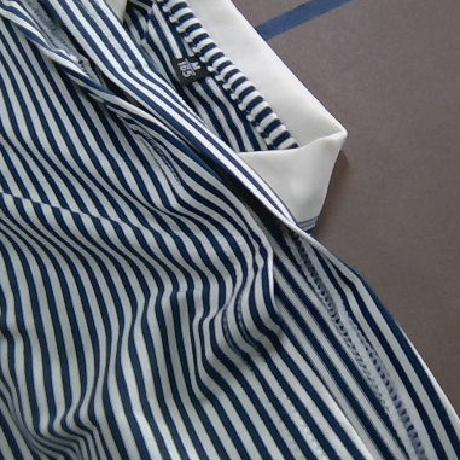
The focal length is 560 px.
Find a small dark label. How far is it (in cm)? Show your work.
Pixel: (190, 70)
Endpoints: (176, 73), (203, 64)
Apparent size = √((203 - 176)² + (73 - 64)²) = 28 px
Physical size ≈ 1.3 cm
Distance from the camera = focal length · physical size / apparent size = 560 · 1.3 / 28 = 26.0 cm
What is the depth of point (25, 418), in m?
0.203
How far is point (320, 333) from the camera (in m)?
0.205
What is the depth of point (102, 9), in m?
0.261
